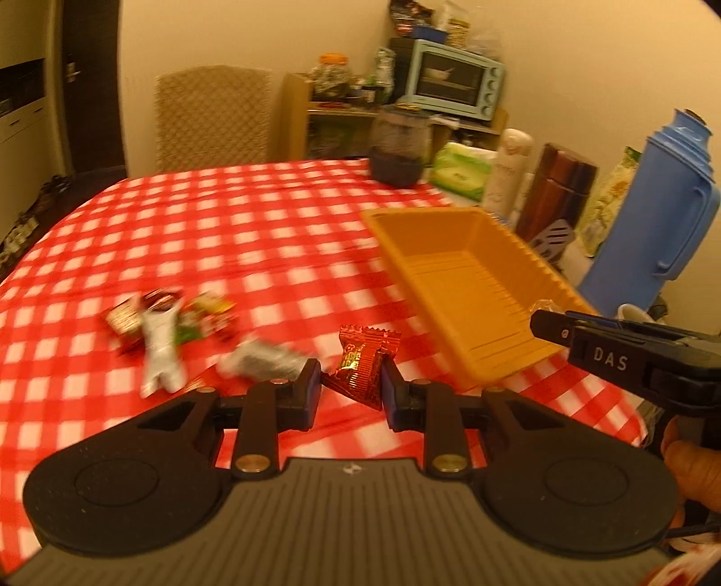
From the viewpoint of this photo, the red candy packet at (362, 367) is 13.9 centimeters away.
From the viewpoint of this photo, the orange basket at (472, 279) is 45.7 centimeters away.
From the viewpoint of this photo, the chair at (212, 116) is 104.1 centimeters away.
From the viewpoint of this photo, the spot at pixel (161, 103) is 92.3 centimeters away.
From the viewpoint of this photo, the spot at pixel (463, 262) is 48.6 centimeters away.
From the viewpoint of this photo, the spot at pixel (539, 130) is 109.8 centimeters away.
